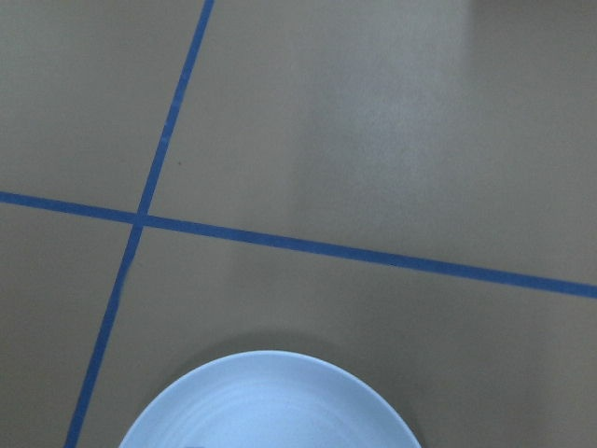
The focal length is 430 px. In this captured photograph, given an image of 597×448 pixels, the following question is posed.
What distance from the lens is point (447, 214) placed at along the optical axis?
0.356 m

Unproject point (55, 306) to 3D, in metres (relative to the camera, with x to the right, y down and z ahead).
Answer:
(-0.206, 0.071, 0.363)

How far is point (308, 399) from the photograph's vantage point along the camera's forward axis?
1.043 feet

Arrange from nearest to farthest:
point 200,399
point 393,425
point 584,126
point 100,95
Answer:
point 393,425, point 200,399, point 584,126, point 100,95

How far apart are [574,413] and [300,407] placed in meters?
0.196

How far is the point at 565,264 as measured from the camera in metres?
0.336

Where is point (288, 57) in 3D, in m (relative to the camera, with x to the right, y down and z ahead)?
(-0.011, -0.158, 0.413)

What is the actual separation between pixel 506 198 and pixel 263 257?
0.676 feet

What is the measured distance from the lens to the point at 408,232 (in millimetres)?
355

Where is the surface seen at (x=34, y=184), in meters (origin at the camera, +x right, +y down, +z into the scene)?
(-0.246, -0.035, 0.398)

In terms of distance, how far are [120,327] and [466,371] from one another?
10.81 inches

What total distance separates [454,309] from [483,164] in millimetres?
125

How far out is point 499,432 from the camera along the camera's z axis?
1.012ft

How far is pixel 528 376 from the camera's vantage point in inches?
12.47

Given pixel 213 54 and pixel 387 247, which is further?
pixel 213 54

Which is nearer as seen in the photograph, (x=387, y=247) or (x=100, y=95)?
(x=387, y=247)

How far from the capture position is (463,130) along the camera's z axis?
0.376m

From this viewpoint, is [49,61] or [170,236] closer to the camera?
[170,236]

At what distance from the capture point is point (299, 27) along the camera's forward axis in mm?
421

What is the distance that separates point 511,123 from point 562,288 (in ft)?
0.473

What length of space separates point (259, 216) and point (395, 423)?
190 mm

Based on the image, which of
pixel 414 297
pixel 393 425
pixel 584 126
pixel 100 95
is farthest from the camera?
pixel 100 95

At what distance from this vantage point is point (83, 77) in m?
0.428
